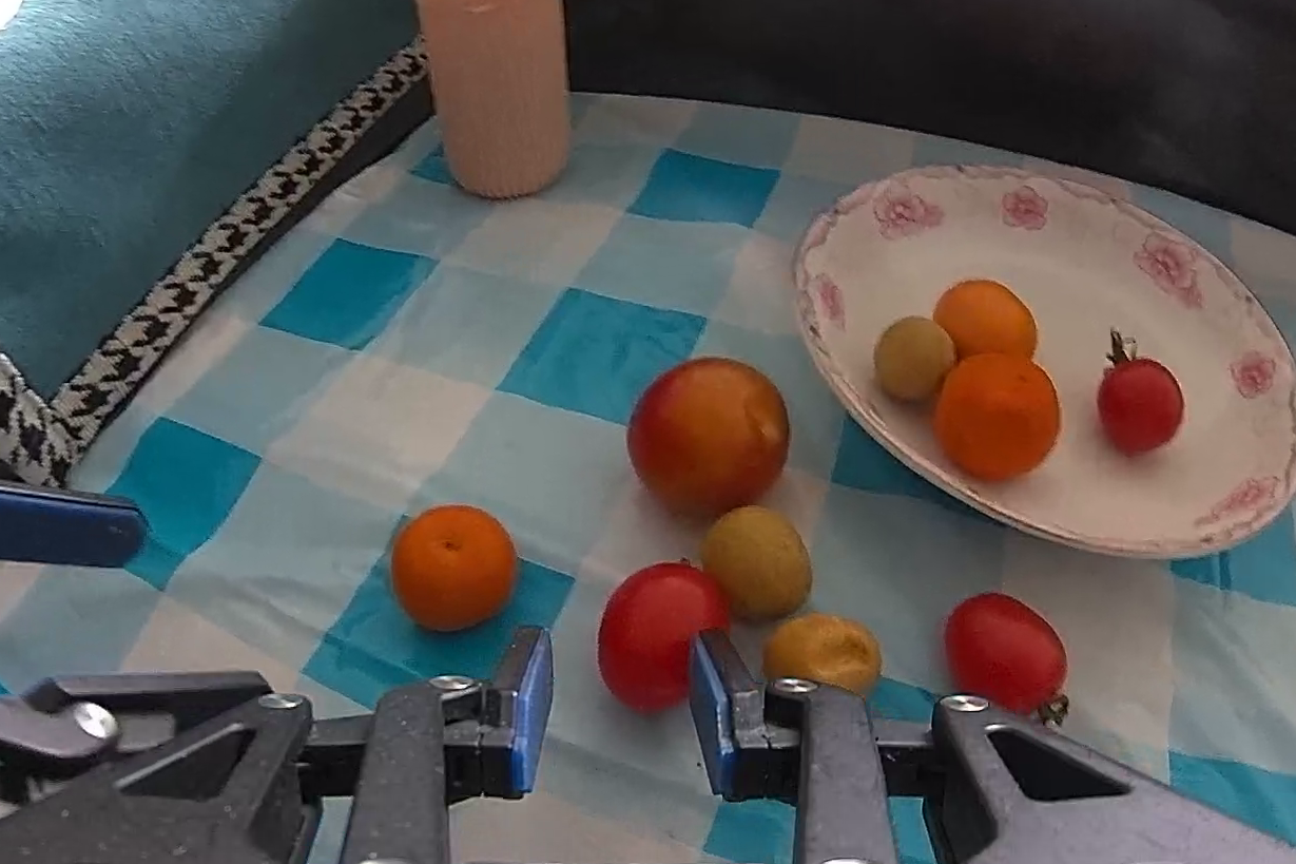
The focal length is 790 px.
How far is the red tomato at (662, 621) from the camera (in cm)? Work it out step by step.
Real size ~ 3.2 cm
Edge pixels: (617, 698), (695, 567)
Apparent size = sqrt((695 - 617)**2 + (698 - 567)**2) = 152 px
Depth = focal length * real size / apparent size = 790 * 3.2 / 152 = 16.6 cm
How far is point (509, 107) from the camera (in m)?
0.296
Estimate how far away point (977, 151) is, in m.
0.327
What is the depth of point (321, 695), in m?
0.188
